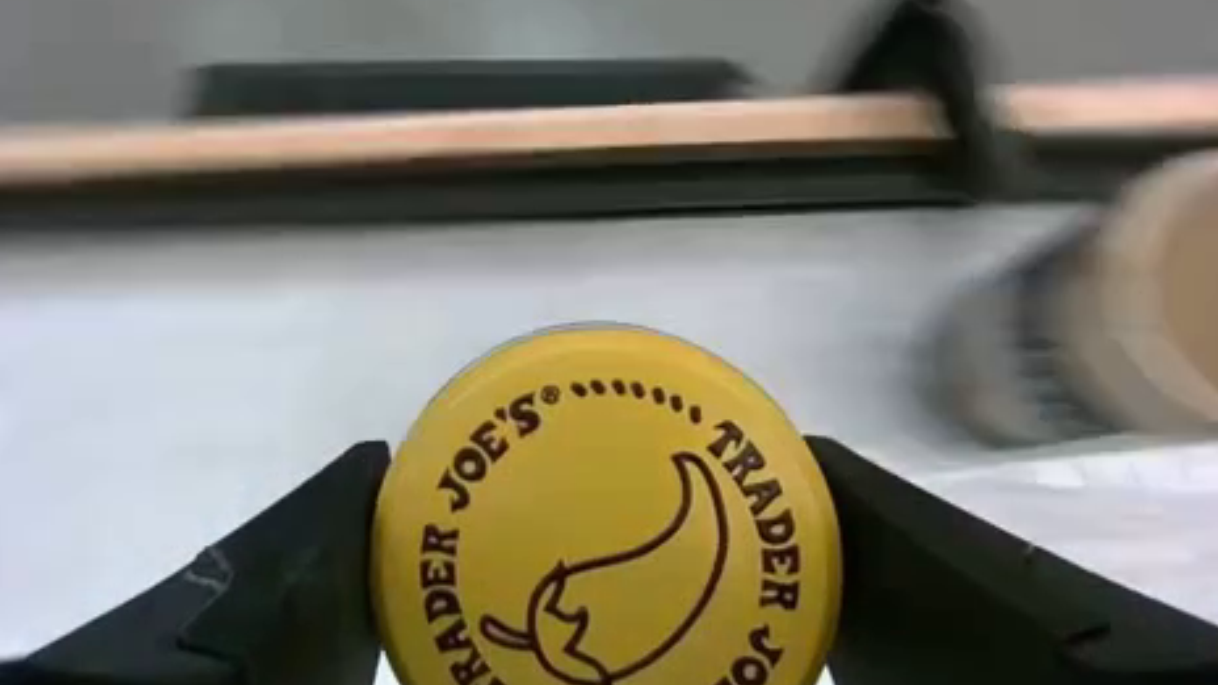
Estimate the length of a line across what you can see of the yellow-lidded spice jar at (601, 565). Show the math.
Physical size: about 4.7 cm
Opposite edges: (371, 565), (841, 565)
Apparent size = 841 - 371 = 470 px
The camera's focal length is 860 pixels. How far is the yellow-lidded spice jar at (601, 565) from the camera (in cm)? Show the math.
Depth = focal length * physical size / apparent size = 860 * 4.7 / 470 = 8.6 cm
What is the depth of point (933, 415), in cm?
28.2
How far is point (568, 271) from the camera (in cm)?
29.8
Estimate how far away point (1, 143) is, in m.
0.306
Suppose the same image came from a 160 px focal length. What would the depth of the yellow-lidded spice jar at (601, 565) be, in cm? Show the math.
Depth = focal length * physical size / apparent size = 160 * 4.7 / 470 = 1.6 cm
